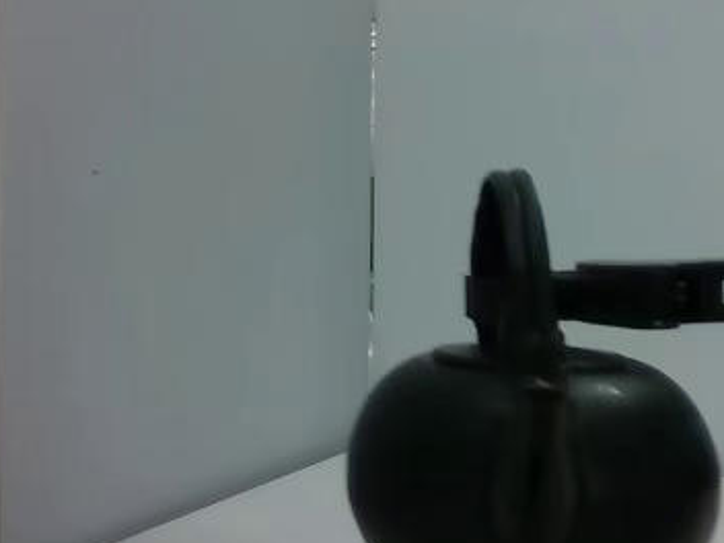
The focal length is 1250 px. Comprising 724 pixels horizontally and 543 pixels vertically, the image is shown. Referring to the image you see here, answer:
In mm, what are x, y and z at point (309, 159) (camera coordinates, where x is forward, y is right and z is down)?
(895, -38, -81)

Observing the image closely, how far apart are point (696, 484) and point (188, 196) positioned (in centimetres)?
42.2

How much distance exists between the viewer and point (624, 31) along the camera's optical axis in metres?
0.897

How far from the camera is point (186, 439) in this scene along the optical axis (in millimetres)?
777

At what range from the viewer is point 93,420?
0.697 meters

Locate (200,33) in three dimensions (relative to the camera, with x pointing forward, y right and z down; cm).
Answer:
(76.8, -10.0, -14.7)

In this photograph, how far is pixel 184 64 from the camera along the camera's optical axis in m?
0.754

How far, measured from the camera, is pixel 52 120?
652 mm

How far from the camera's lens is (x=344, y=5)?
929 millimetres

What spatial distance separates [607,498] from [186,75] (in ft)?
1.452

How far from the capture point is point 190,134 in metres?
0.762

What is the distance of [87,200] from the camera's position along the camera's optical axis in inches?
26.82

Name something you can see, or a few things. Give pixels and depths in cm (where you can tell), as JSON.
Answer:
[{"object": "handle", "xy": [509, 233]}, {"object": "teapot", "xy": [533, 488], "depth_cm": 40.0}]

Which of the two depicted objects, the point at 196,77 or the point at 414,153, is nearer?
the point at 196,77

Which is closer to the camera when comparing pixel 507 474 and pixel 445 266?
pixel 507 474

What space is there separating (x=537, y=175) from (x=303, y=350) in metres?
0.218

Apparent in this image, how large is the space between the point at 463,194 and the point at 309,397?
0.197 meters
